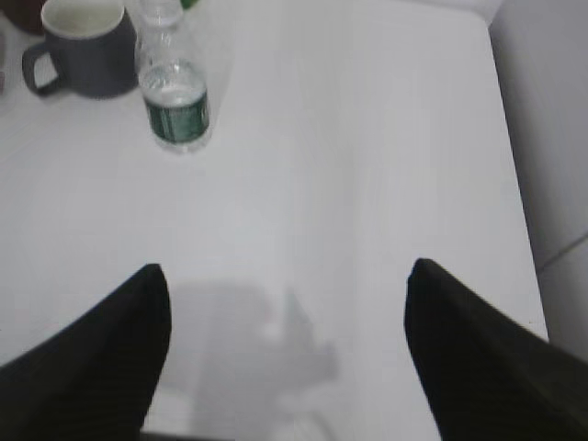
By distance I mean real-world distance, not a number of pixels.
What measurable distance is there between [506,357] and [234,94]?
508mm

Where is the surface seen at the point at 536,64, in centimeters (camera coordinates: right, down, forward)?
(30.0, -17.4, 56.8)

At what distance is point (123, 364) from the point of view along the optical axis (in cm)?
9.0

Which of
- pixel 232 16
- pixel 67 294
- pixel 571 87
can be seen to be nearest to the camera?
pixel 67 294

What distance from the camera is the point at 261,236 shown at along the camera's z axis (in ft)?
1.444

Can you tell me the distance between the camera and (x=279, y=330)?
0.390 metres

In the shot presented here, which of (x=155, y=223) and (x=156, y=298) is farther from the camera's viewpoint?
(x=155, y=223)

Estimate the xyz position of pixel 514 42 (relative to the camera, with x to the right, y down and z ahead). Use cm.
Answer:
(30.4, -22.4, 63.1)

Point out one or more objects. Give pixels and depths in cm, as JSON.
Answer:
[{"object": "cestbon", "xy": [177, 101], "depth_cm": 41.6}]

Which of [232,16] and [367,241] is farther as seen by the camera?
[232,16]

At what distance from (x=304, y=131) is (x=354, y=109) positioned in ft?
0.236

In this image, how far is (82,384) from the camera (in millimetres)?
72

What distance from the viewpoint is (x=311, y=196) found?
471mm

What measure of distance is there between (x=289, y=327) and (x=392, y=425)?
111 millimetres

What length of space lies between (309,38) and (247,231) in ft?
1.026

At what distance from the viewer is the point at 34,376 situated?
0.070m

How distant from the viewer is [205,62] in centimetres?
57.4

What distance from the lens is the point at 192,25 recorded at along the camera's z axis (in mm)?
613
